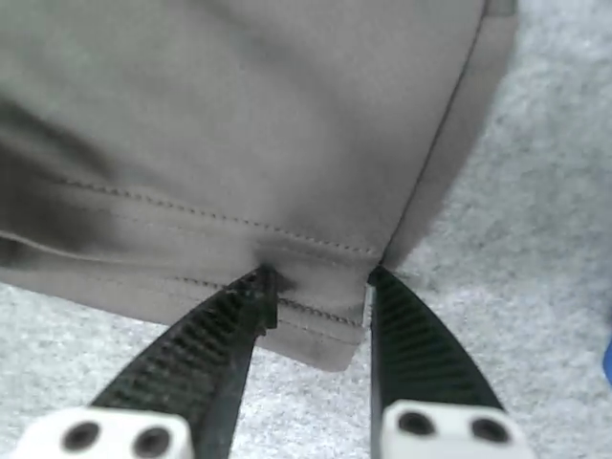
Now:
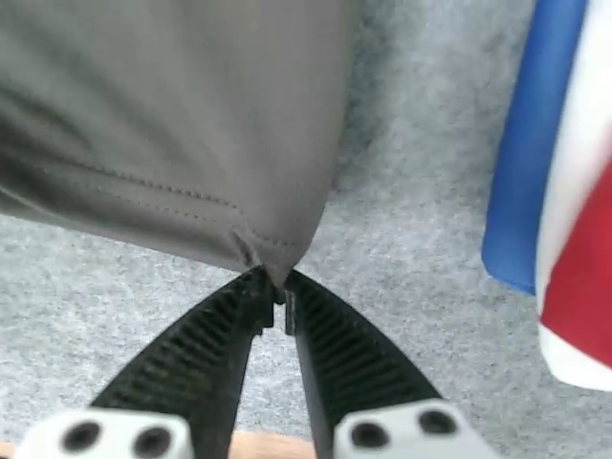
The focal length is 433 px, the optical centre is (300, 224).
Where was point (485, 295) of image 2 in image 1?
[586, 391]
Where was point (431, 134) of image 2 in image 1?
[557, 236]
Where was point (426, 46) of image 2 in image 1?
[567, 145]
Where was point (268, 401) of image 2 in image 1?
out of view
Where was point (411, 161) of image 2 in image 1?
[528, 263]
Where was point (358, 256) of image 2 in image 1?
hidden
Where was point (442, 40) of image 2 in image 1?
[588, 139]
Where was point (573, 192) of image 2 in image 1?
out of view
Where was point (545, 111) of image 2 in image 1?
out of view
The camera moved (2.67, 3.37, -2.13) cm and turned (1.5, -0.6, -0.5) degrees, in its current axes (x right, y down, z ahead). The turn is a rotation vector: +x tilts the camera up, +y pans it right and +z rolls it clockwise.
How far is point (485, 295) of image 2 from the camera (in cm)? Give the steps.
Match in image 1: (586, 391)
Lens distortion: small
Corrected for the turn = (586, 391) rotated by (-1.5, 0.6, 0.5) degrees = (594, 408)
Parallax in y = 408 - 295 = 113 px
Pixels from centre = 408 - 224 = 184 px
Depth = (focal length × move down - pixels from centre × move ahead) / parallax = (433 × 3.37 - 184 × (-2.13)) / 113 = (1459.21 - (-391.92)) / 113 = 1851.13 / 113 = 16.4 cm
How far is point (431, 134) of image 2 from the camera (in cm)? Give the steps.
Match in image 1: (557, 236)
Lens distortion: small
Corrected for the turn = (557, 236) rotated by (-1.5, 0.6, 0.5) degrees = (563, 250)
Parallax in x = 563 - 431 = 132 px
Pixels from centre = 563 - 300 = 263 px
Depth = (focal length × move right - pixels from centre × move ahead) / parallax = (433 × 2.67 - 263 × (-2.13)) / 132 = (1156.11 - (-560.19)) / 132 = 1716.3 / 132 = 13.0 cm
